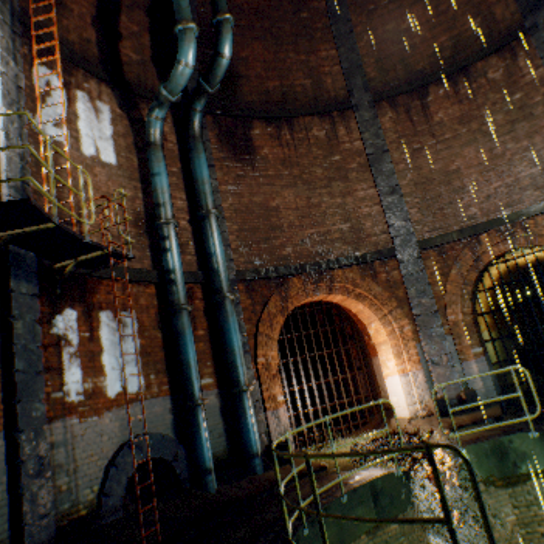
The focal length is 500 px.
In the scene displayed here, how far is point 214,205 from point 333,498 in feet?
24.0

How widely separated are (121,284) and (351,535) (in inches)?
249

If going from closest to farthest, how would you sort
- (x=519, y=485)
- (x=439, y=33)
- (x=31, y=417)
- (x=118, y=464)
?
(x=31, y=417) → (x=118, y=464) → (x=519, y=485) → (x=439, y=33)

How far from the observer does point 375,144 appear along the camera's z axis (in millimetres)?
14744

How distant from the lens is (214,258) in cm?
1217

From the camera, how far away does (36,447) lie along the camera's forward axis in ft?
24.3

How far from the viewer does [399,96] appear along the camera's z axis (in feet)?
49.3

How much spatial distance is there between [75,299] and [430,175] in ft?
33.7

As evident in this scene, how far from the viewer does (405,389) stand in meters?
13.5

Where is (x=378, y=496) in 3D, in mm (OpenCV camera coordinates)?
(1927, 3920, 9077)

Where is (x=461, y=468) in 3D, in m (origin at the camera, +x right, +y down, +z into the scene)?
(3.68, 3.74, 9.73)

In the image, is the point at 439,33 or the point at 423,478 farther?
the point at 439,33

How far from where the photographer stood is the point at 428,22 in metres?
14.7

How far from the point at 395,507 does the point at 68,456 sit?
5.62 meters

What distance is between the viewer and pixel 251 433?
11.3 metres

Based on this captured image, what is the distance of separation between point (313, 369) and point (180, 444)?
12.0 m

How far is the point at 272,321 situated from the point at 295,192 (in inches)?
156

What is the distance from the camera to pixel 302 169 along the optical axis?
1471 cm

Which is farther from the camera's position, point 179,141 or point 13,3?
point 179,141

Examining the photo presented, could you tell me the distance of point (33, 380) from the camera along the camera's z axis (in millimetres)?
7629

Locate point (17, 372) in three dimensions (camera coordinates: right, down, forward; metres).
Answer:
(-3.49, 1.35, 7.32)

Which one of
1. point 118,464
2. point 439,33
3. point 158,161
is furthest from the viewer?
point 439,33

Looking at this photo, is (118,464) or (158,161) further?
(158,161)
